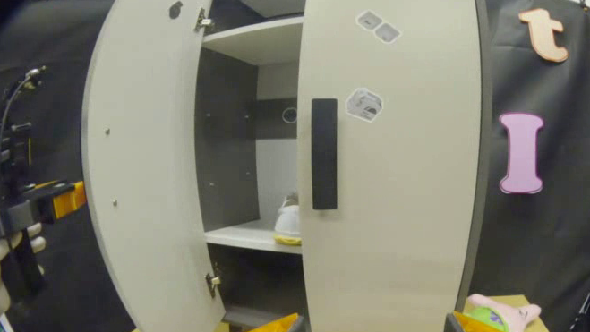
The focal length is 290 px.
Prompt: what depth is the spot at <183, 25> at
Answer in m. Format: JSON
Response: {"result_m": 0.430}

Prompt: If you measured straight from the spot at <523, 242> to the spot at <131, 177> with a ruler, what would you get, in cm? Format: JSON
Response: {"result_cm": 113.0}

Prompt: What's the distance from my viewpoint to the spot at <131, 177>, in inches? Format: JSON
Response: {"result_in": 14.7}

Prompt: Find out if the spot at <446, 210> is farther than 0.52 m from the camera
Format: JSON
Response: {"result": false}

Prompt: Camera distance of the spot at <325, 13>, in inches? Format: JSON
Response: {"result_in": 13.5}

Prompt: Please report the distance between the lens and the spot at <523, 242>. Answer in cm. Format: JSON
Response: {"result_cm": 73.4}

